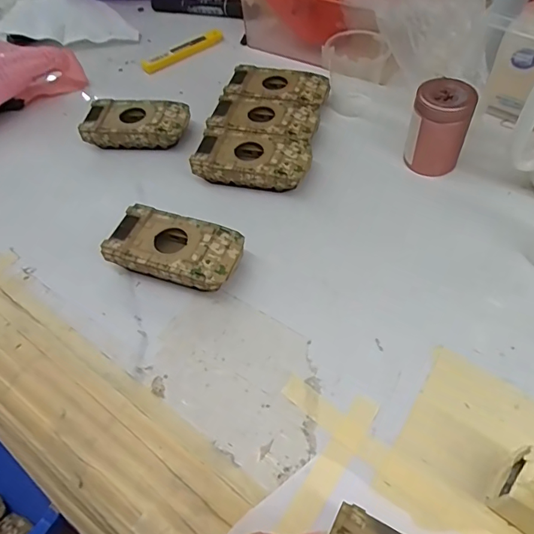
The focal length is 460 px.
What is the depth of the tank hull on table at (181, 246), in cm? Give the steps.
Edges: (114, 229), (237, 264)
Actual span across the view: about 9.5 cm
Apparent span = sqrt((237 - 114)^2 + (264 - 229)^2) = 128 px
Distance = focal length * actual span / apparent span = 460 * 9.5 / 128 = 34.1 cm
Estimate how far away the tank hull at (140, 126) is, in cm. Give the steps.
Edges: (80, 123), (187, 126)
Actual span across the view: about 10.2 cm
Apparent span = sqrt((187 - 80)^2 + (126 - 123)^2) = 107 px
Distance = focal length * actual span / apparent span = 460 * 10.2 / 107 = 43.9 cm
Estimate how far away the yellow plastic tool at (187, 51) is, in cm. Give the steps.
Edges: (143, 69), (222, 33)
Actual span across the view: about 9.9 cm
Apparent span = sqrt((222 - 143)^2 + (69 - 33)^2) = 87 px
Distance = focal length * actual span / apparent span = 460 * 9.9 / 87 = 52.3 cm
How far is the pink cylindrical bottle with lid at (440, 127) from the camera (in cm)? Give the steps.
Edges: (453, 78), (421, 174)
Actual span across the view: about 8.3 cm
Apparent span = sqrt((453 - 421)^2 + (174 - 78)^2) = 101 px
Distance = focal length * actual span / apparent span = 460 * 8.3 / 101 = 37.8 cm
